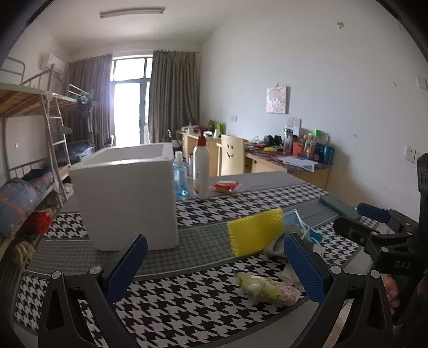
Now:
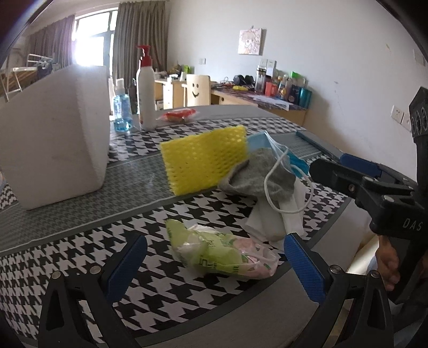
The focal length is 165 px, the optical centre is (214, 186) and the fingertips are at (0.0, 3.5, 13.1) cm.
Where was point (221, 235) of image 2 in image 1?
[268, 280]
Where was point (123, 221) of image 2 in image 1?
[201, 272]
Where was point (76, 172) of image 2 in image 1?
[160, 234]
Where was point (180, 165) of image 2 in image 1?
[240, 237]
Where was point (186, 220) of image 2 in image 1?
[244, 272]
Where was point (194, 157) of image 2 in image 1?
[250, 232]
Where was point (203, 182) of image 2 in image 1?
[254, 248]
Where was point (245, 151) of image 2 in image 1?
[281, 227]
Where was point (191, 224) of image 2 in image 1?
[249, 275]
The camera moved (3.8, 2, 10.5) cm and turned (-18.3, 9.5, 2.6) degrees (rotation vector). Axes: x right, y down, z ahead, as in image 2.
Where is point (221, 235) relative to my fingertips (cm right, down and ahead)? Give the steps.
In image 1: (268, 280)
Lens distortion: too large to triangulate
Depth by eye ≈ 11.8 cm
Right of the camera = (x - centre x) × depth / focal length = (221 - 214) × 11.8 / 165 = 0.5 cm
Down from the camera = (y - centre y) × depth / focal length = (235 - 186) × 11.8 / 165 = 3.5 cm
From the fingertips = (right, down, depth) - fingertips = (0.5, 3.5, 11.8) - (0.0, 3.5, 13.1) = (0.5, 0.0, -1.3) cm
Between the fingers? yes
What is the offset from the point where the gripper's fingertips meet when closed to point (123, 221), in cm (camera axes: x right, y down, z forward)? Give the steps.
In image 1: (201, 272)
Lens distortion: too large to triangulate
Depth by eye ≈ 15.2 cm
Right of the camera ≈ -9.6 cm
Down from the camera ≈ 3.7 cm
From the fingertips = (right, down, depth) - fingertips = (-9.6, 3.7, 15.2) - (0.0, 3.5, 13.1) = (-9.6, 0.2, 2.1) cm
Between the fingers? no
